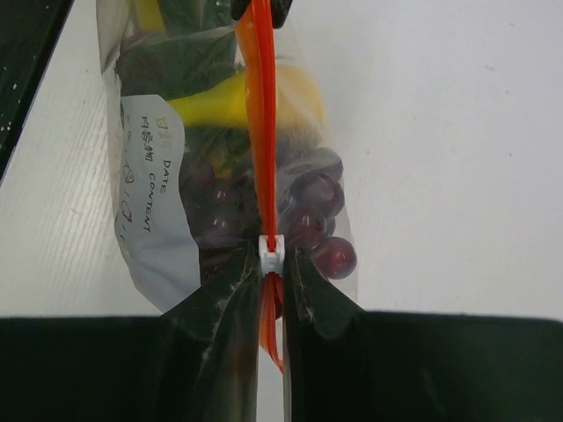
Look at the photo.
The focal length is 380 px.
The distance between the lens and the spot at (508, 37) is 45 cm.
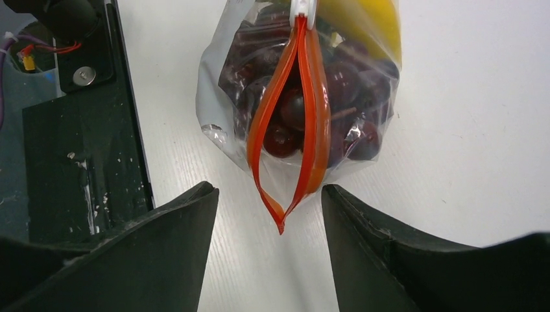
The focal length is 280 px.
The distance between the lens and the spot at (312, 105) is 11 cm.
